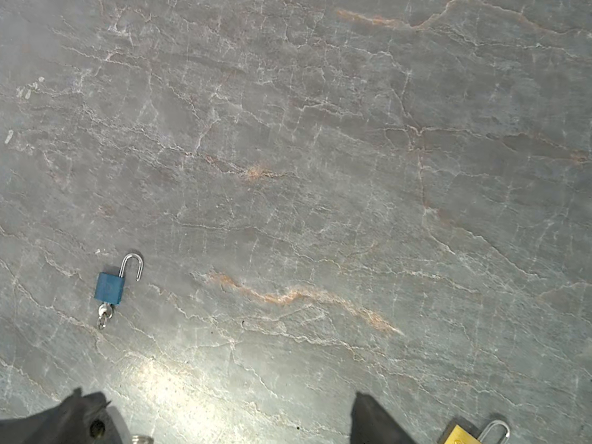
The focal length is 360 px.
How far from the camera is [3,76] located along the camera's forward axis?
33.7 centimetres

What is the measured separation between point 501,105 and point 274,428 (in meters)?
0.335

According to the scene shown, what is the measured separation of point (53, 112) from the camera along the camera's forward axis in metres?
0.337

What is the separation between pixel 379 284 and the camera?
1.125ft

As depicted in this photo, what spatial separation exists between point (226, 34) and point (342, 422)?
35.9 centimetres

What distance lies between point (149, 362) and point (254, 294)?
11.9 centimetres

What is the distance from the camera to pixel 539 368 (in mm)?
346

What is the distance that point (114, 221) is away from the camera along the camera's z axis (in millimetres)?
332

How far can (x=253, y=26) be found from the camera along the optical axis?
356mm

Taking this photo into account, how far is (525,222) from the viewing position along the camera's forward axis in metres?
0.355

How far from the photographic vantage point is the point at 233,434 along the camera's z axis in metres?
0.324

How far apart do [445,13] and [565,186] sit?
17.6 cm

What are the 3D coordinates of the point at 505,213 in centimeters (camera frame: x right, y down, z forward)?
(17.2, -0.8, 35.4)

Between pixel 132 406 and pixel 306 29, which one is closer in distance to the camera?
pixel 132 406

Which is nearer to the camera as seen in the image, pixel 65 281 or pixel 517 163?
pixel 65 281

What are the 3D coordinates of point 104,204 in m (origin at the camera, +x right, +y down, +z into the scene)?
(-0.195, -0.017, 0.333)

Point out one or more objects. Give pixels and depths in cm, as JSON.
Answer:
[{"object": "blue padlock", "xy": [109, 286], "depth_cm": 31.8}]

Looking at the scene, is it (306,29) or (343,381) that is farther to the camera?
(306,29)
